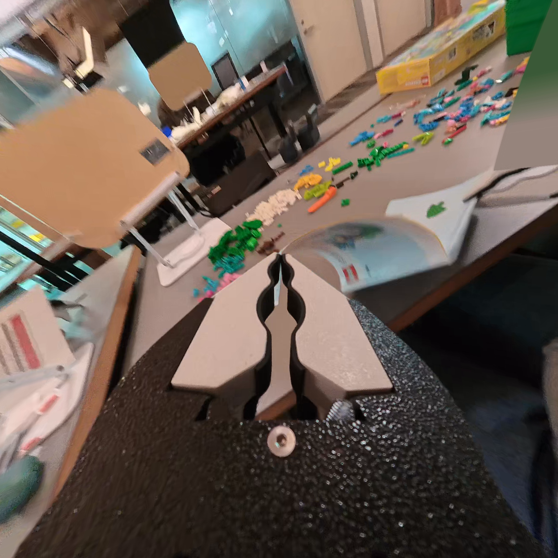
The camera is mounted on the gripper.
> Please report the distance between the lens and the booklet page seen at (362, 247). A rough figure will do.
23 cm
> Estimate the camera's range to the spot at (328, 59). A rough figure will do.
361 cm
> Judging from the image, how far is the yellow box seen at (438, 63) from the booklet page seen at (362, 247)? A rough figure will do.
68 cm
> The yellow box seen at (438, 63) — depth? A rough figure will do.
58 cm
> Give me the depth of the spot at (508, 41). A rough figure will do.
50 cm
> Give me the depth of the spot at (277, 61). A rough figure will do.
342 cm
> Find the distance between the spot at (216, 28) and the camera. A rough figure will do.
300 cm
